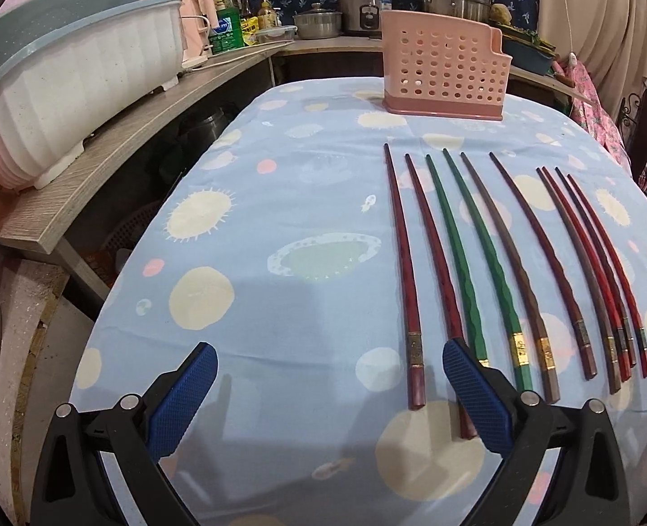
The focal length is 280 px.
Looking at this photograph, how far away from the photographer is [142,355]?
14.3cm

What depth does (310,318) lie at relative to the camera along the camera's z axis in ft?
0.503

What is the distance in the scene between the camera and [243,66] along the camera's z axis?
0.424 meters

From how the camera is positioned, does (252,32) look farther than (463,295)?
Yes

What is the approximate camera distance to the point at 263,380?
133 mm

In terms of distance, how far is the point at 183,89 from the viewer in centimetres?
33.1

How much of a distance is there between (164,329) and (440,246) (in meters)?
0.190

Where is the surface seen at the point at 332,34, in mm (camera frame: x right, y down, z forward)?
(29, -853, 774)

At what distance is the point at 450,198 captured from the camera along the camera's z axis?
205mm

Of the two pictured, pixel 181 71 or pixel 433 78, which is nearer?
pixel 433 78

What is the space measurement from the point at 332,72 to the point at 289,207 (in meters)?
0.800

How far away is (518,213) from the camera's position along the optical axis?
188 mm

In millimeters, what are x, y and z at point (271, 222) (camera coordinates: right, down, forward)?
(-40, -30, 205)

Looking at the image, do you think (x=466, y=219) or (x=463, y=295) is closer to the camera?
(x=463, y=295)

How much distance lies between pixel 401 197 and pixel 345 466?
7.41 inches

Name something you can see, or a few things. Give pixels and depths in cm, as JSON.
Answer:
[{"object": "pink perforated utensil holder", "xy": [444, 66], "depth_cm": 26.1}, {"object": "wooden shelf", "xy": [116, 149], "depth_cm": 20.9}, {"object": "blue patterned tablecloth", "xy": [283, 184], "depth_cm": 23.3}]

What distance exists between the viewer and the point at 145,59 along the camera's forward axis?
271 millimetres

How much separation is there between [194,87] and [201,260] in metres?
0.320
